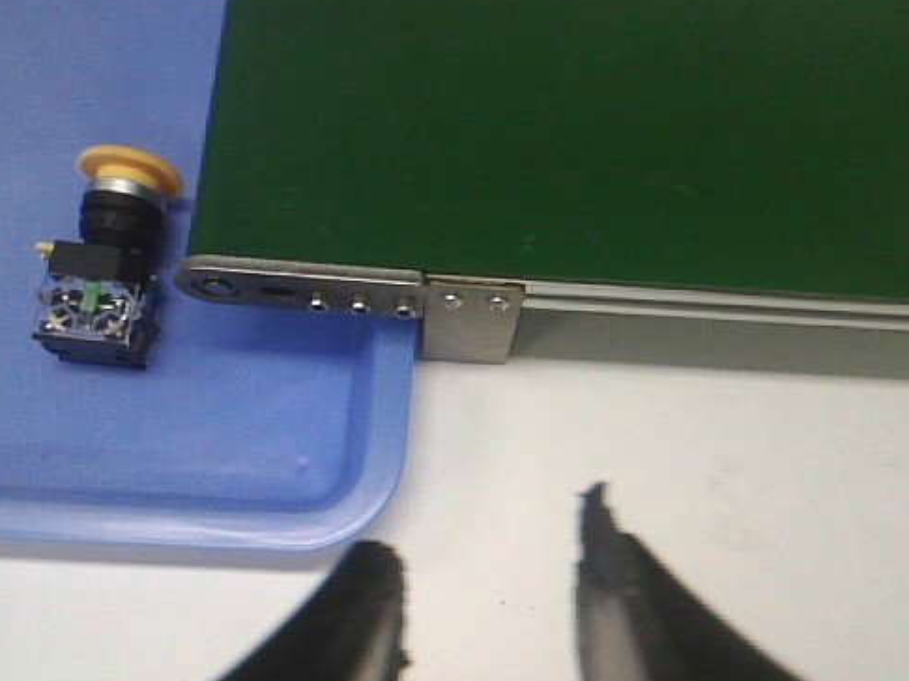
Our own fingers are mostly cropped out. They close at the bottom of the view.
What distance is the blue tray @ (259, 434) from the robot's fingertips?

24.7 cm

